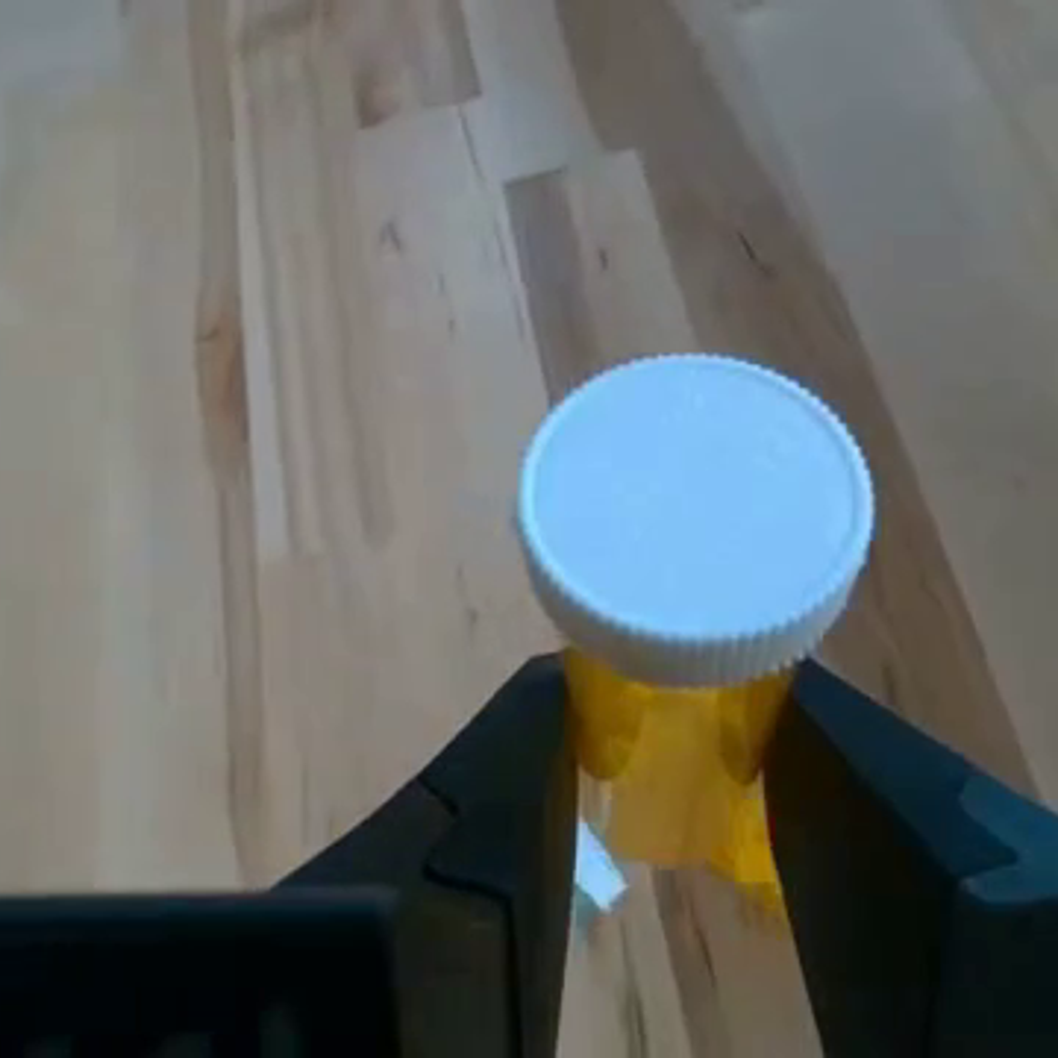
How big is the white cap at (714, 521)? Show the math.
True span ≈ 2.5 cm
Edge pixels: (518, 521), (874, 521)
Span in pixels = 874 - 518 = 356 px
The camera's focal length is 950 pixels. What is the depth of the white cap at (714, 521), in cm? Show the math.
Distance from the camera = focal length * true span / span in pixels = 950 * 2.5 / 356 = 6.7 cm
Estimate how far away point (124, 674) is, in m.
0.25
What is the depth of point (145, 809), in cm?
23.5
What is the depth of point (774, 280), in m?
0.27
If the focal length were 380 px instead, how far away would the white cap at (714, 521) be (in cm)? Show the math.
Distance from the camera = focal length * true span / span in pixels = 380 * 2.5 / 356 = 2.7 cm
